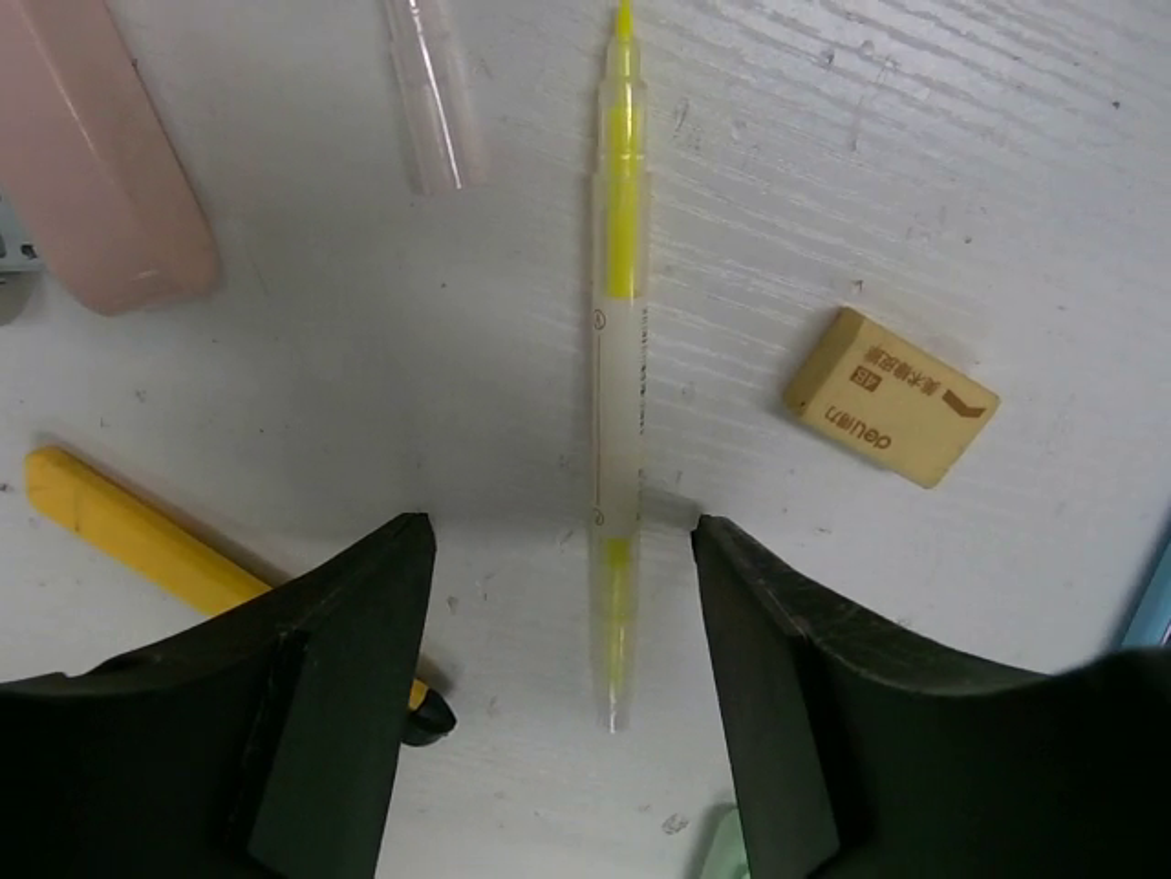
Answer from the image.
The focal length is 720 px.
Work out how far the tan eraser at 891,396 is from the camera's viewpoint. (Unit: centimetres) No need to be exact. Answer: 13 cm.
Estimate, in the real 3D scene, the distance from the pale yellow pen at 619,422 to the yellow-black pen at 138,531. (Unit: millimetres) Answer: 100 mm.
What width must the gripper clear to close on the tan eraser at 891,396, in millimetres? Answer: 22 mm.
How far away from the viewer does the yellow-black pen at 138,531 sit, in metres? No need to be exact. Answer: 0.14 m.
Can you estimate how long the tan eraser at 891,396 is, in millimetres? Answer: 34 mm.
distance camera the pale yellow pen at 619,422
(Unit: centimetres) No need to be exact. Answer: 14 cm.
